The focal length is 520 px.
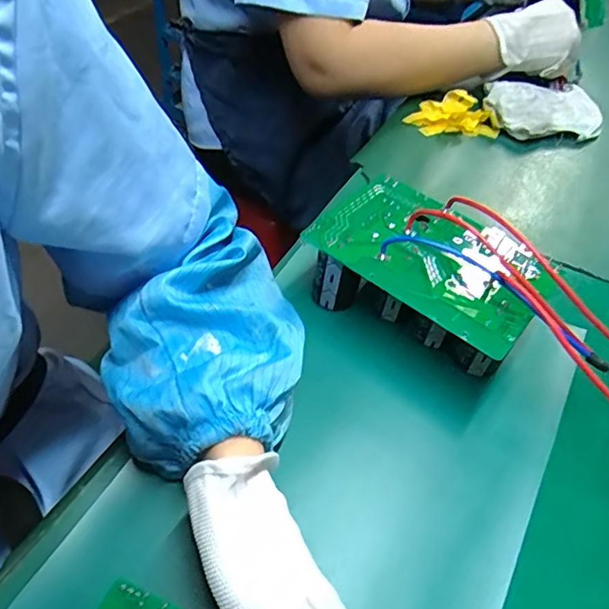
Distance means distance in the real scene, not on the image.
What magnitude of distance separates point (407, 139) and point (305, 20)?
0.553 ft

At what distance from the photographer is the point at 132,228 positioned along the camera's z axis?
0.274 meters

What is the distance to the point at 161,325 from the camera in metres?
0.305

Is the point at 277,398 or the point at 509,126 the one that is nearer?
the point at 277,398

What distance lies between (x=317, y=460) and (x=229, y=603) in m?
0.158

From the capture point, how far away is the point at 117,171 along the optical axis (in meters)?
0.251

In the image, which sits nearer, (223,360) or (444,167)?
(223,360)

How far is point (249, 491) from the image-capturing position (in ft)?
0.787

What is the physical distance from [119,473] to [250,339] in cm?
11.3

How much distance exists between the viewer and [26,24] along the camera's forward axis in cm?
18.5

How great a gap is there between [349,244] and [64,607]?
0.277 meters

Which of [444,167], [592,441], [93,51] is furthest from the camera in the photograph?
[444,167]

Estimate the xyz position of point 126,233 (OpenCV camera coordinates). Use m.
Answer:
(-0.092, -0.036, 0.270)

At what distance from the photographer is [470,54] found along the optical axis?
24.12 inches

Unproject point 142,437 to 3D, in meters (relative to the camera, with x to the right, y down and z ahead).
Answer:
(-0.088, 0.072, 0.279)

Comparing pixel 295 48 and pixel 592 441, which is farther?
pixel 295 48

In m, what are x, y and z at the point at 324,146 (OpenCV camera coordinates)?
(0.029, -0.228, 0.776)

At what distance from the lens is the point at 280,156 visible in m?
0.776

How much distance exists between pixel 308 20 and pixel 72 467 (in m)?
0.496

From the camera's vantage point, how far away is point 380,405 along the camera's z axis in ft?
1.221

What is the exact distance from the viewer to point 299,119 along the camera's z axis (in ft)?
2.527

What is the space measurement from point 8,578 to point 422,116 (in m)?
0.561

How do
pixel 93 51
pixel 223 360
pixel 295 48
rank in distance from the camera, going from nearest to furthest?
pixel 93 51
pixel 223 360
pixel 295 48
